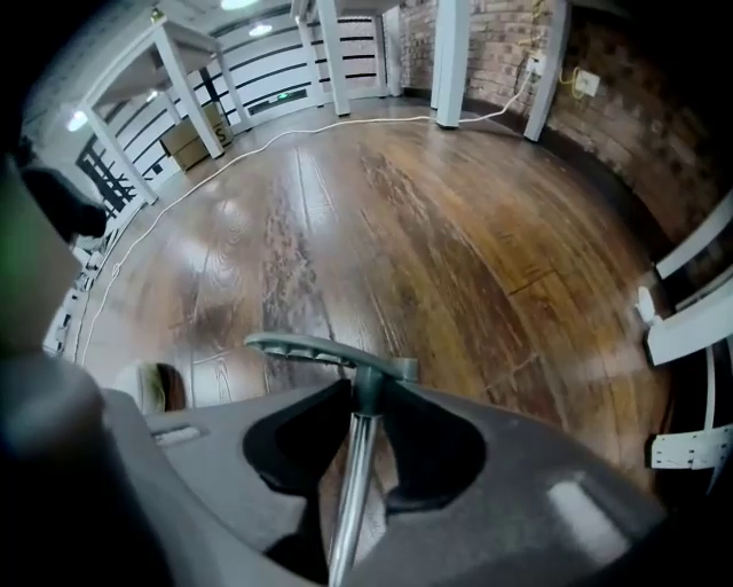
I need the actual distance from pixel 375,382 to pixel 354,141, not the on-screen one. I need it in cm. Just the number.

48.6

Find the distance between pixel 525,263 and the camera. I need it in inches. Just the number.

6.1

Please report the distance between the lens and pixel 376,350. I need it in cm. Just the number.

13.0

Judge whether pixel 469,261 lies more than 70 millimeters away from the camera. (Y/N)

Y

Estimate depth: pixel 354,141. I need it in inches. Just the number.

13.1

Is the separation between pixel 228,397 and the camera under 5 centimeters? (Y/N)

N

